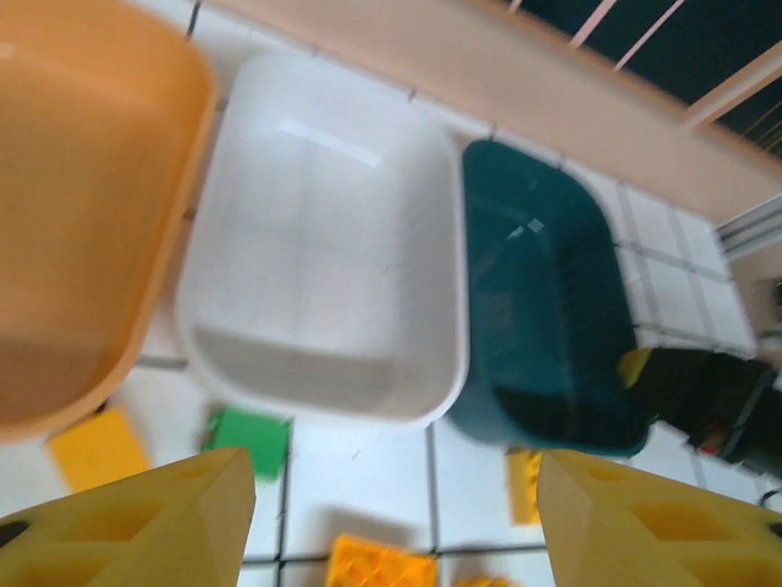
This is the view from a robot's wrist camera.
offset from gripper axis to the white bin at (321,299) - 1.9 inches left / 3.0 inches down.
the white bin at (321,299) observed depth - 13.0 inches.
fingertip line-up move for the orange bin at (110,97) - 7.2 inches left / 2.0 inches up.
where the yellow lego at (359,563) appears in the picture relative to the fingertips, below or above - Below.
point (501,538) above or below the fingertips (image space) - Below.
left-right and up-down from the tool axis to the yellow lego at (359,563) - 0.7 inches left / 6.6 inches down.
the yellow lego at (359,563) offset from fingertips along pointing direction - 3.8 inches.
